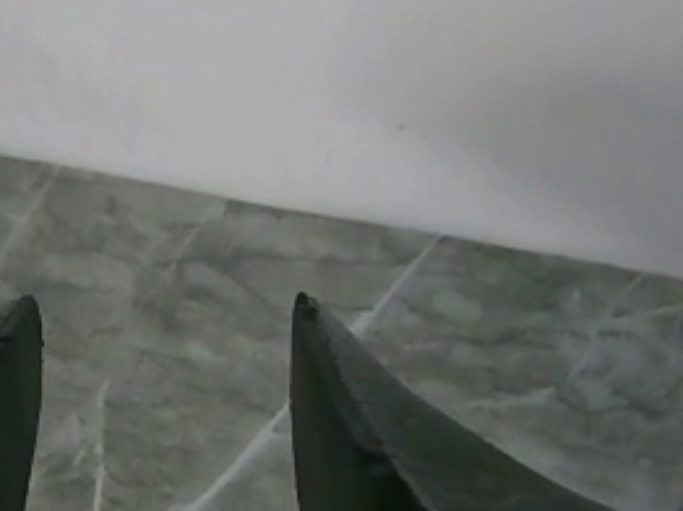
<question>Determine the distance from the surface at (444, 311) to the surface at (337, 16). Give it in centimetres. Format: JSON</question>
<answer>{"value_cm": 6.6}</answer>
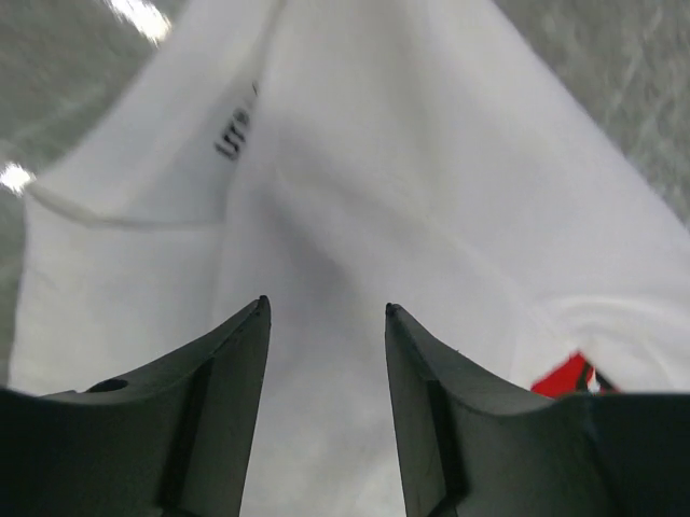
<question>Determine the distance from the surface at (261, 261) to the surface at (127, 162). Give it in centimetres. Format: JSON</question>
<answer>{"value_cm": 7.2}</answer>
